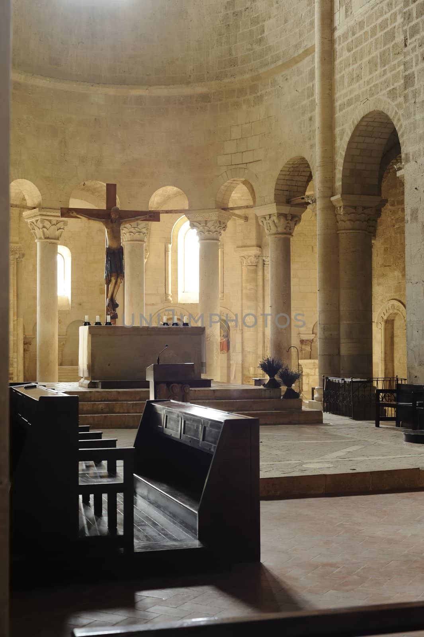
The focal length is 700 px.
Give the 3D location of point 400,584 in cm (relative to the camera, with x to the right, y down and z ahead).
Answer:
(113, 159, 419)

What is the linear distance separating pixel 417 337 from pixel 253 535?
7.73m

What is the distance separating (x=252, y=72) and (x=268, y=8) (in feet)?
5.36

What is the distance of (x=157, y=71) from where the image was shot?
19.5 m

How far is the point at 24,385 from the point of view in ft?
21.9

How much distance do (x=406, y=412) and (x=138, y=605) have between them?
29.0 ft

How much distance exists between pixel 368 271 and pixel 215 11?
877 centimetres

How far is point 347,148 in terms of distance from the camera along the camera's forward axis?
595 inches

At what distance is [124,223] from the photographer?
57.2 ft

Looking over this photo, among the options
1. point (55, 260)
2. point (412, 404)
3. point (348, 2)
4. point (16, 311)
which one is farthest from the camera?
point (16, 311)

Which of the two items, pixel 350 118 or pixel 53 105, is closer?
pixel 350 118

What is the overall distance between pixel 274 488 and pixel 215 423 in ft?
7.90

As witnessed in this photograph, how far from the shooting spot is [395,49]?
13.3 meters

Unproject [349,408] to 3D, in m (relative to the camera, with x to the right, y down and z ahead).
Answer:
(2.83, 1.85, 14.39)

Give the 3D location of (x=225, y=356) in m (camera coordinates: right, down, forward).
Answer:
(0.48, 1.34, 24.59)

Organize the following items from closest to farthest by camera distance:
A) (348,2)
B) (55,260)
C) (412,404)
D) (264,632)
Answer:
(264,632)
(412,404)
(348,2)
(55,260)

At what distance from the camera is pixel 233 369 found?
2438cm

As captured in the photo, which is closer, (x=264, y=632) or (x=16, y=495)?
(x=264, y=632)

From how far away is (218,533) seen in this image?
14.9ft

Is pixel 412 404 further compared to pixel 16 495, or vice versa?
pixel 412 404

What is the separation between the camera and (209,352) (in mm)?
19156

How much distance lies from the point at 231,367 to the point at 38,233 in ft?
28.8

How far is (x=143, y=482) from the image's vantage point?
593cm
